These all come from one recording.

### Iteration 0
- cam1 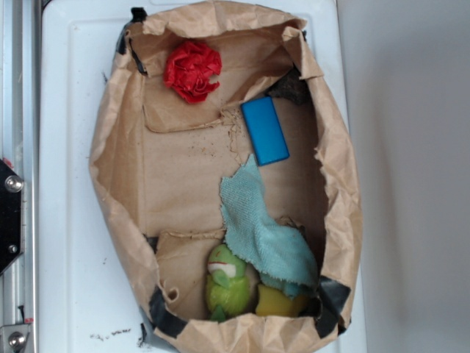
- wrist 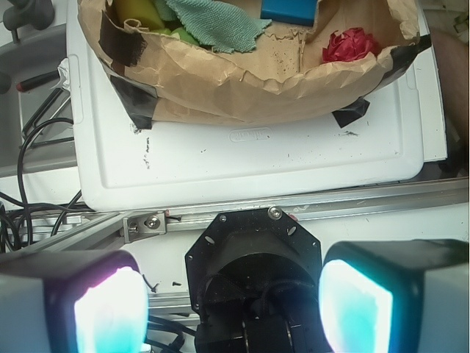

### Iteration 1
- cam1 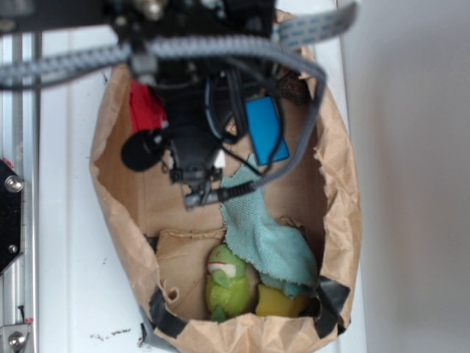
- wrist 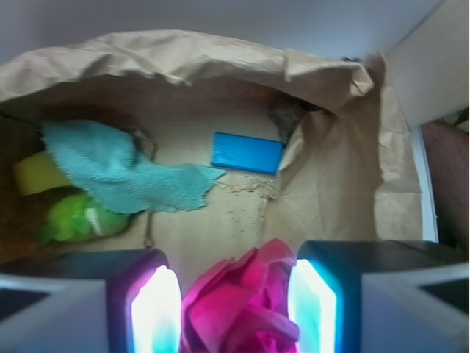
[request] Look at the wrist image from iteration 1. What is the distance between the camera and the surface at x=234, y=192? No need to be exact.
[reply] The z-distance from the camera to the surface at x=234, y=192 is 0.24 m.
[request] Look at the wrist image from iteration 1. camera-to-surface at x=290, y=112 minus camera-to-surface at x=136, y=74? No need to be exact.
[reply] The camera's distance to the surface at x=290, y=112 is greater than its distance to the surface at x=136, y=74 by 0.08 m.
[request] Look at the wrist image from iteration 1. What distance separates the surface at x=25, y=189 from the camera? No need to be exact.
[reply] The estimated depth of the surface at x=25, y=189 from the camera is 0.18 m.
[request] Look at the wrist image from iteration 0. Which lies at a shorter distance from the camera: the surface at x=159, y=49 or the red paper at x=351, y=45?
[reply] Between the surface at x=159, y=49 and the red paper at x=351, y=45, the one that comes first in depth is the surface at x=159, y=49.
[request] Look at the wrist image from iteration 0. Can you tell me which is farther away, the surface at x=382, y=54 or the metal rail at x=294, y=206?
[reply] For the surface at x=382, y=54 versus the metal rail at x=294, y=206, the deeper object is the metal rail at x=294, y=206.
